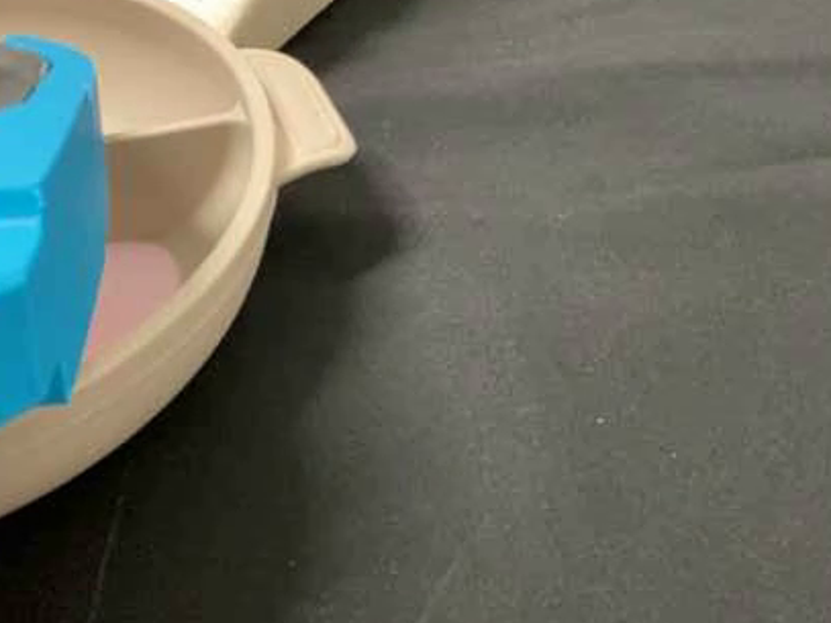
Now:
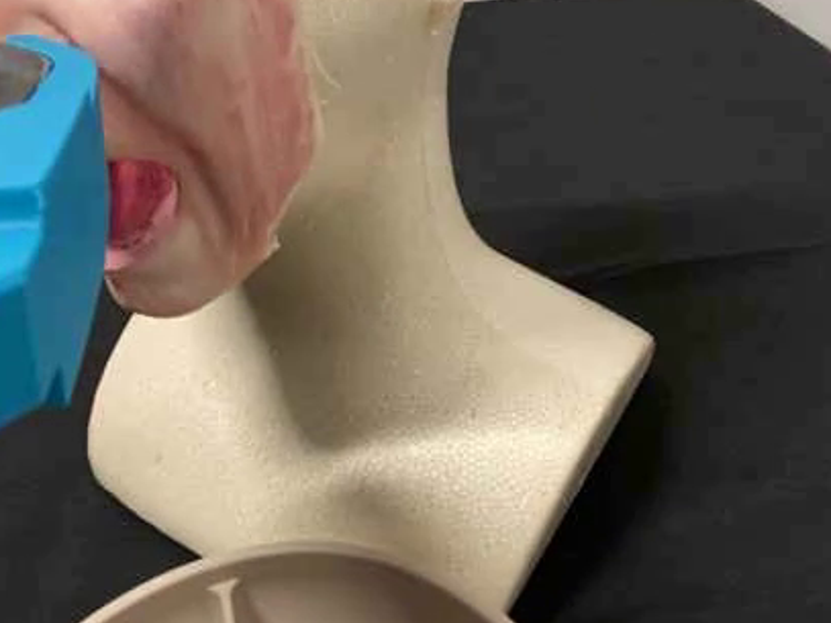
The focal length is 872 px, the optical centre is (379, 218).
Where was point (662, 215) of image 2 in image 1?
out of view
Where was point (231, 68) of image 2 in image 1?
out of view
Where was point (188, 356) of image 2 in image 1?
out of view
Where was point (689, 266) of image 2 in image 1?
out of view
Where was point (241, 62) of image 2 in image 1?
out of view
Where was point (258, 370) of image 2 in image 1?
out of view
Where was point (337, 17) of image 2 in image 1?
out of view
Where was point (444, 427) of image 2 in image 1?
out of view
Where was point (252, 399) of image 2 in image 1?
out of view
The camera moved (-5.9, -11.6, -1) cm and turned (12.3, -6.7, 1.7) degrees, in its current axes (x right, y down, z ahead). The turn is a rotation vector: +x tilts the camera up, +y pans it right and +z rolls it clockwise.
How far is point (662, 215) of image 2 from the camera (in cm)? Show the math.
Match in image 1: out of view, so can't triangulate
Depth ≈ 51.8 cm
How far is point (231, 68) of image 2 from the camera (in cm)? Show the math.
Match in image 1: out of view, so can't triangulate
Depth ≈ 21.8 cm
